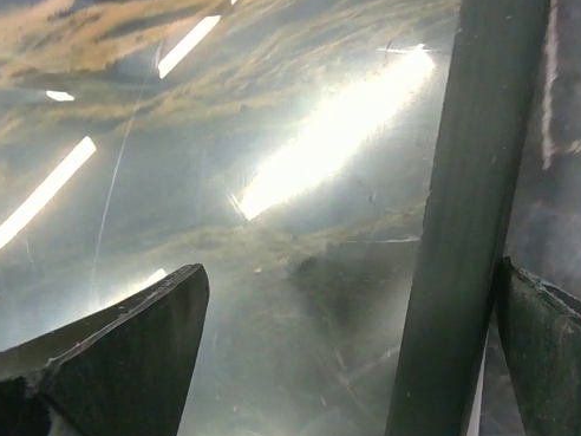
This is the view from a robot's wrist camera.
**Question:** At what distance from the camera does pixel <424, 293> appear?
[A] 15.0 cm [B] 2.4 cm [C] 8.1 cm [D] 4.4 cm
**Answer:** [A] 15.0 cm

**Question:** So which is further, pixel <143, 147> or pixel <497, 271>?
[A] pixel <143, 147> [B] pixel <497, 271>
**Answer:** [A] pixel <143, 147>

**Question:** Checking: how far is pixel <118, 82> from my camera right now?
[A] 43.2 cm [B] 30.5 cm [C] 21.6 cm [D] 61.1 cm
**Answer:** [C] 21.6 cm

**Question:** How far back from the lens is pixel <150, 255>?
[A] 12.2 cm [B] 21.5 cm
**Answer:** [B] 21.5 cm

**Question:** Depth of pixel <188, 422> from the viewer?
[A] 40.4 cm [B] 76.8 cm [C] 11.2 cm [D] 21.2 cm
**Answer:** [D] 21.2 cm

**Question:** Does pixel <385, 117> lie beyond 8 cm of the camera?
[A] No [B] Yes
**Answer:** [B] Yes

